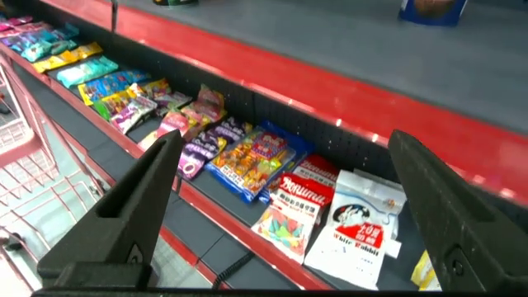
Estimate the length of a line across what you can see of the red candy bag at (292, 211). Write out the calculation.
Actual span ≈ 16.6 cm
Edges: (276, 247), (308, 179)
Span in the image = √((308 − 276)² + (247 − 179)²) = 75 px
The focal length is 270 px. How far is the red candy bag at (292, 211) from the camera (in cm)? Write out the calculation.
Distance from the camera = focal length × actual span / span in the image = 270 × 16.6 / 75 = 59.8 cm
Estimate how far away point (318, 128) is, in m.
0.71
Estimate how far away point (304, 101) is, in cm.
26.1
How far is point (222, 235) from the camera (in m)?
1.01
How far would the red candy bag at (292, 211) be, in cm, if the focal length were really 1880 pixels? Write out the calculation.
Distance from the camera = focal length × actual span / span in the image = 1880 × 16.6 / 75 = 416.1 cm
